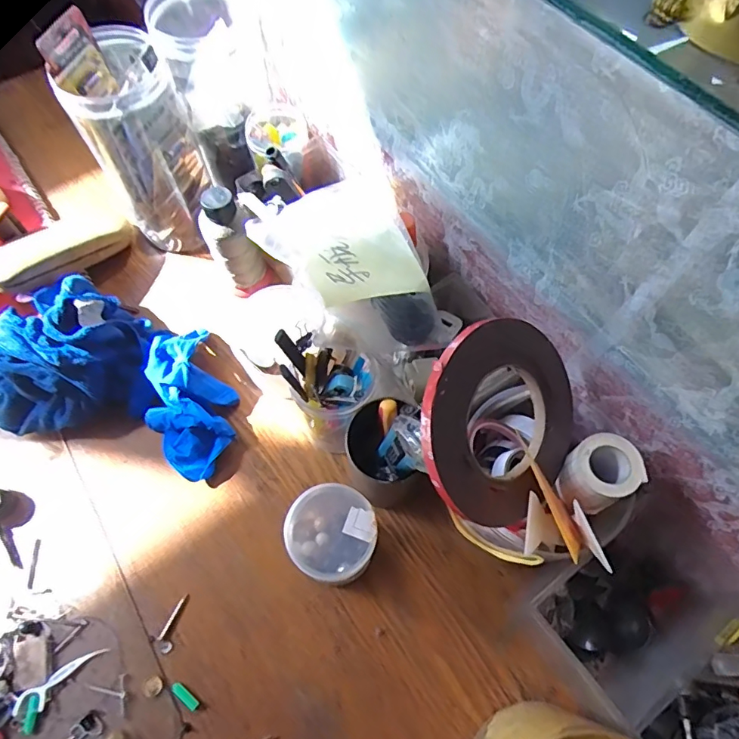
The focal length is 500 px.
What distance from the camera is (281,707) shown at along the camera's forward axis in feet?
1.30

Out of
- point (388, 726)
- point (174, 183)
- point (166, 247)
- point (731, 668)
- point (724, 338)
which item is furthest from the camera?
point (166, 247)

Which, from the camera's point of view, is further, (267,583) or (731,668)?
(267,583)

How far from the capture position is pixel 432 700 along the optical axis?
1.330ft

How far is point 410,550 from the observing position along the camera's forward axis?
46.3 centimetres

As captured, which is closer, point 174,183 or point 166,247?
point 174,183

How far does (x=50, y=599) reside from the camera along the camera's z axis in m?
0.43

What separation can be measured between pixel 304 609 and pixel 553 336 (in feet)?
1.02

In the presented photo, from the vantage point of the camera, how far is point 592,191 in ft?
0.98

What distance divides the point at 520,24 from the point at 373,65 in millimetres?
156

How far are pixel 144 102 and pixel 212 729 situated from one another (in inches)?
21.07

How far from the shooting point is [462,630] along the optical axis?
0.43m

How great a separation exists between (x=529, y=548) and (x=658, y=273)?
0.617ft

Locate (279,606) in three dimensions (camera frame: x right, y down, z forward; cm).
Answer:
(-7.7, 20.5, 43.4)

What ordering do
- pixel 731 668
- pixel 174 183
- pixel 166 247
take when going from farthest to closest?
pixel 166 247 → pixel 174 183 → pixel 731 668

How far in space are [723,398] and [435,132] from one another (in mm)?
270

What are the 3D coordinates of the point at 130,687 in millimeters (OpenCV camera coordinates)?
(-191, 255, 402)

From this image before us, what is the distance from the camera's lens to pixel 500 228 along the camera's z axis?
383 millimetres

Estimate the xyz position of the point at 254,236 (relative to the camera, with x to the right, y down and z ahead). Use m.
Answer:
(-0.099, -0.114, 0.433)

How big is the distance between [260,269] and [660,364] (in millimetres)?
391

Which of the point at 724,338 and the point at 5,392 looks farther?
the point at 5,392

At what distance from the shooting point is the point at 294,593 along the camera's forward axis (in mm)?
439

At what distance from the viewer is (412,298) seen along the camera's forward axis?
1.248 feet
